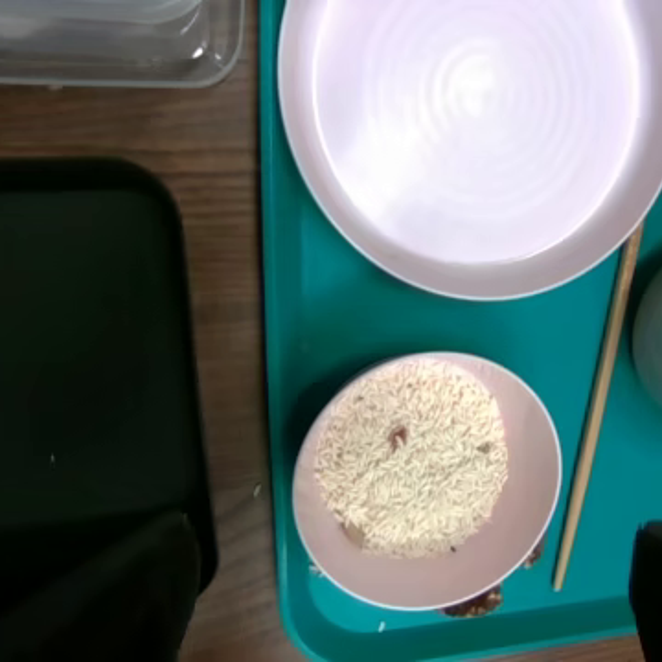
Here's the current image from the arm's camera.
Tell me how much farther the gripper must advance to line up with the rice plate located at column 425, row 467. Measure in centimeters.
approx. 16.1 cm
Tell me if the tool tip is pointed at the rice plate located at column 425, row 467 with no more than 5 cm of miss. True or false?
false
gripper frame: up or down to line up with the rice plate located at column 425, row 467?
down
